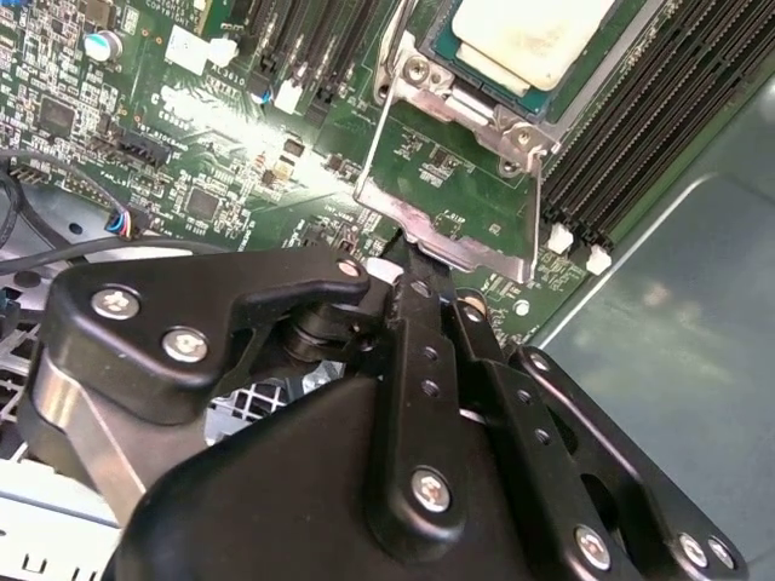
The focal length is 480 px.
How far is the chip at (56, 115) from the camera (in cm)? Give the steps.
Real span ≈ 1.2 cm
Edges: (50, 133), (60, 104)
Span in pixels = √((60 - 50)² + (133 - 104)²) = 31 px
Depth = focal length · real span / span in pixels = 480 · 1.2 / 31 = 18.6 cm
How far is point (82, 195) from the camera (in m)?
0.192
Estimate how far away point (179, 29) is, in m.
0.160
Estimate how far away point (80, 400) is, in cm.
6.7
